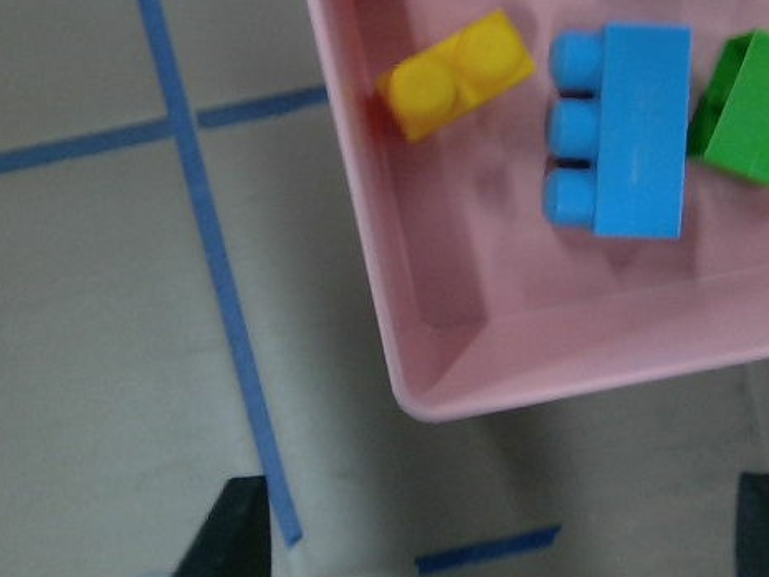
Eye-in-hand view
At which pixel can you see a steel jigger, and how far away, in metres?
I can't tell, because I don't see any steel jigger.
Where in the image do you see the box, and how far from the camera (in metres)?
(x=624, y=338), 0.310 meters
